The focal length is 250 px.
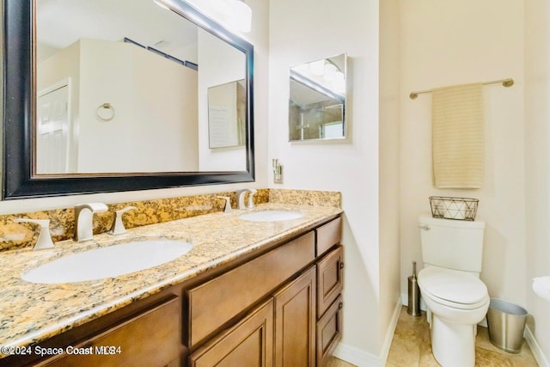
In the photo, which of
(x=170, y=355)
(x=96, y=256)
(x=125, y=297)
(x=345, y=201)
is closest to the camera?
(x=125, y=297)

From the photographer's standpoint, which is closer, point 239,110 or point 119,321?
point 119,321

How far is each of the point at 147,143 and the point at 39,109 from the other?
1.22 feet

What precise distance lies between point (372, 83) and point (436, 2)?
48.6 inches

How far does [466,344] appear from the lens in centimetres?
142

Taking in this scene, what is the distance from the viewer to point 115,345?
0.47m

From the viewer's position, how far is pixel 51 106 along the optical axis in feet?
2.74

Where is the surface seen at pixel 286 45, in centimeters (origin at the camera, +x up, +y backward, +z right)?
(95, -176, 8)

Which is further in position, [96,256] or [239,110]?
[239,110]

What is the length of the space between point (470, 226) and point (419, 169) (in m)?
0.55

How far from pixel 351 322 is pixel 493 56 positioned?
208 centimetres

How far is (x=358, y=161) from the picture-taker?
4.84 feet

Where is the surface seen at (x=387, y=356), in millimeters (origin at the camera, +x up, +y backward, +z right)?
(-1049, -1543, 681)

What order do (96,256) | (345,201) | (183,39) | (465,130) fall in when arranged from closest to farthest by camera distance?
1. (96,256)
2. (183,39)
3. (345,201)
4. (465,130)

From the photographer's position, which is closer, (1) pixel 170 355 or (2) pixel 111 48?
(1) pixel 170 355

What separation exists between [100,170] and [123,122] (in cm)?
22

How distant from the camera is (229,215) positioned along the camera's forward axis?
1.34m

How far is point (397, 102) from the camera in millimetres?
2004

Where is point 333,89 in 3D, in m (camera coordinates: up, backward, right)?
(0.57, -1.54, 0.35)

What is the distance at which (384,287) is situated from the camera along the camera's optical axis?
1.55 metres

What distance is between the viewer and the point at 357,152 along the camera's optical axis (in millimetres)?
1479

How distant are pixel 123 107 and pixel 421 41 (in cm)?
222

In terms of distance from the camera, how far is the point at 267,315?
87cm
